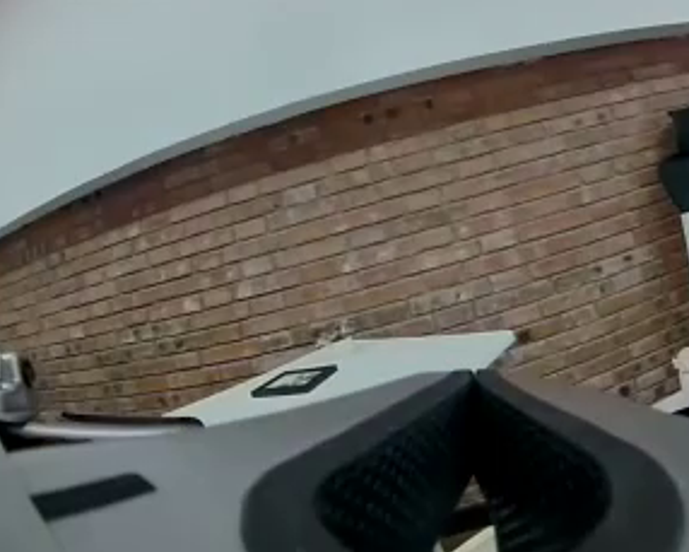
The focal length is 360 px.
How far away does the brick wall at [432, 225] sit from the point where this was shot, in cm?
The brick wall at [432, 225] appears at a camera distance of 102.1 centimetres.
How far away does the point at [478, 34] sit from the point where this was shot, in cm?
The point at [478, 34] appears at a camera distance of 80.5 centimetres.
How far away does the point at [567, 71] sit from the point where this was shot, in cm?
The point at [567, 71] appears at a camera distance of 85.1 centimetres.
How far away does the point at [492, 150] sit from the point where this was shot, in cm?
The point at [492, 150] appears at a camera distance of 94.9 centimetres.
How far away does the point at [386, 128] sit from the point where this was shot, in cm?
The point at [386, 128] appears at a camera distance of 103.2 centimetres.
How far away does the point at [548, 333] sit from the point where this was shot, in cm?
The point at [548, 333] appears at a camera distance of 95.8 centimetres.
